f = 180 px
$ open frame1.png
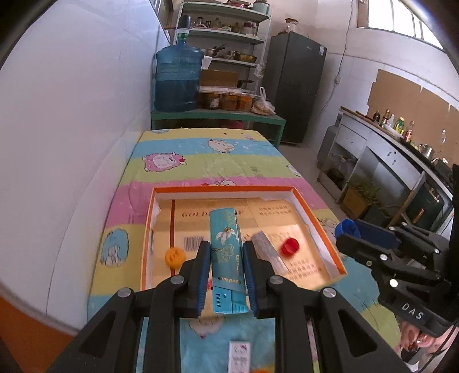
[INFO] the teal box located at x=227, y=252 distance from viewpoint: 12.0 centimeters
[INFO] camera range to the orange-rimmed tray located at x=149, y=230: 25.4 centimeters
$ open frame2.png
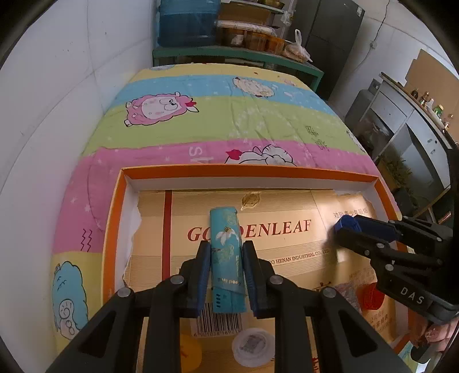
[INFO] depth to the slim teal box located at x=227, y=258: 11.7 centimeters
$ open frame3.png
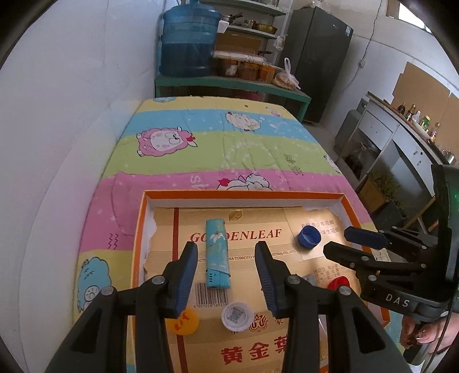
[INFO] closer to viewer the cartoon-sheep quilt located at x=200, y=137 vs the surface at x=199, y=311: the surface at x=199, y=311
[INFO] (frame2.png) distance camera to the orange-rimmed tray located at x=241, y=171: 14.7 centimeters
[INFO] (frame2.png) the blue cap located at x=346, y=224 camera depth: 14.8 centimeters
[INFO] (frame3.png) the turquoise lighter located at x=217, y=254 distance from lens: 17.3 centimeters
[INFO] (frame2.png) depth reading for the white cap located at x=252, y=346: 9.2 centimeters
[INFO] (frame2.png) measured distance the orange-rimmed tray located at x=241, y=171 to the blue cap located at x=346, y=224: 11.8 centimeters
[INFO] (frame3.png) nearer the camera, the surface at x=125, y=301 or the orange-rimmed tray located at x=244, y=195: the surface at x=125, y=301
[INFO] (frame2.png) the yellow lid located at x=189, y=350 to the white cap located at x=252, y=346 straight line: 4.4 centimeters
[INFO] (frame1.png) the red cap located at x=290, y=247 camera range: 28.2 centimeters
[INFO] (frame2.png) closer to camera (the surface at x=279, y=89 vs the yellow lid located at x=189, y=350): the yellow lid located at x=189, y=350
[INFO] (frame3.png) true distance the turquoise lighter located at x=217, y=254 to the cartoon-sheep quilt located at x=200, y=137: 24.7 centimeters
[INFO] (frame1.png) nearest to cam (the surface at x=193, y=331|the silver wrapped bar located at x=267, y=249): the surface at x=193, y=331
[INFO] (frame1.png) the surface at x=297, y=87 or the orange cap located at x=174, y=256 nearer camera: the orange cap located at x=174, y=256
